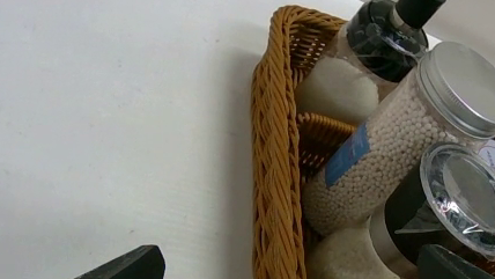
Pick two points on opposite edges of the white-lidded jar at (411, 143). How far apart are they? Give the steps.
Physical size ≈ 15.2 cm
Opposite edges: (321, 234), (491, 65)
Apparent size = sqrt((491 - 321)^2 + (234 - 65)^2) = 240 px
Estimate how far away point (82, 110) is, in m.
0.299
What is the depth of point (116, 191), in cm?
28.3
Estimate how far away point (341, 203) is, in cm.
29.9
